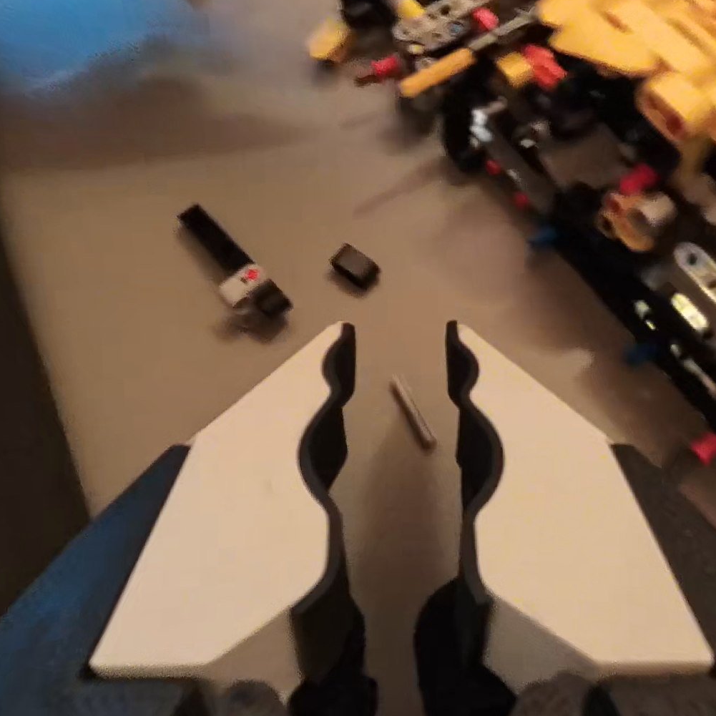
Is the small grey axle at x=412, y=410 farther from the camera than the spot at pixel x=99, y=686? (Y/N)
Y
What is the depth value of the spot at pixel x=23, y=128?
23.3cm
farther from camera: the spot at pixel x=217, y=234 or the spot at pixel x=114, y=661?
the spot at pixel x=217, y=234
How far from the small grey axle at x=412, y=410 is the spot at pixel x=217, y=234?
8.7cm
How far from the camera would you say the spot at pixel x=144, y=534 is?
8.0cm
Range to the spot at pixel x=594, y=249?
16.9cm
